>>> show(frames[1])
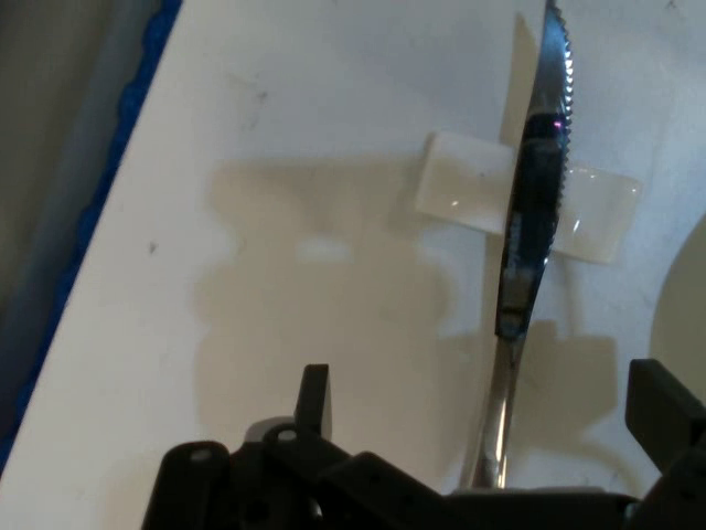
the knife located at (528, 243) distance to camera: 0.237m.
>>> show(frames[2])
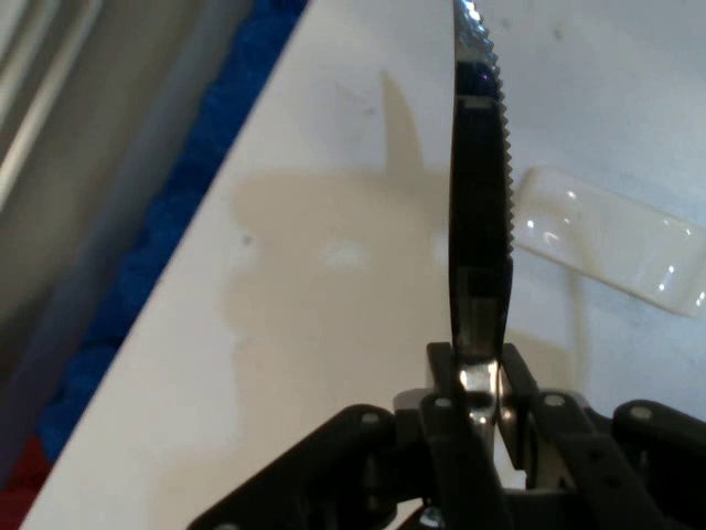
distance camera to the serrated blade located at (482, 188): 0.158m.
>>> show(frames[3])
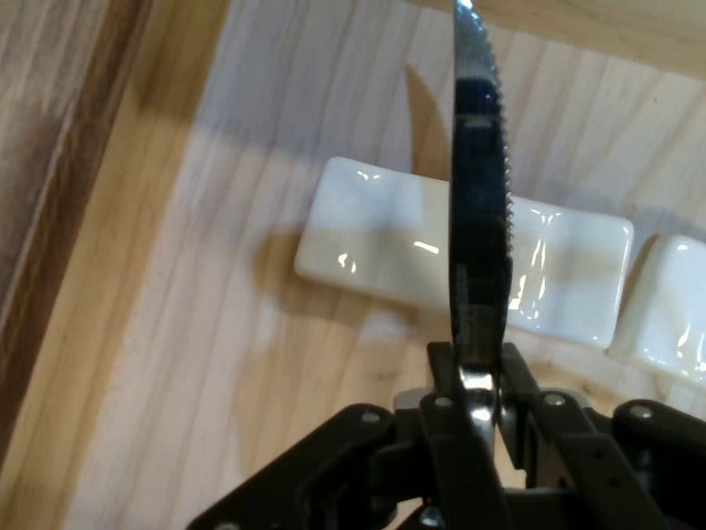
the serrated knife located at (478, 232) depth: 0.162m.
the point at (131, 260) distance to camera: 0.254m.
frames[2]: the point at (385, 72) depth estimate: 0.282m.
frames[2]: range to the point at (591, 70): 0.264m.
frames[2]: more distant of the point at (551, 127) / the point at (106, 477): The point at (106, 477).
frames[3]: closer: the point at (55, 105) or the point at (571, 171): The point at (55, 105).
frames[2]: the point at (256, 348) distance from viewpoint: 0.301m.
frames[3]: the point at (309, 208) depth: 0.246m.
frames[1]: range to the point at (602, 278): 0.252m.
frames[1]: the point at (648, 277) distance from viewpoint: 0.250m.
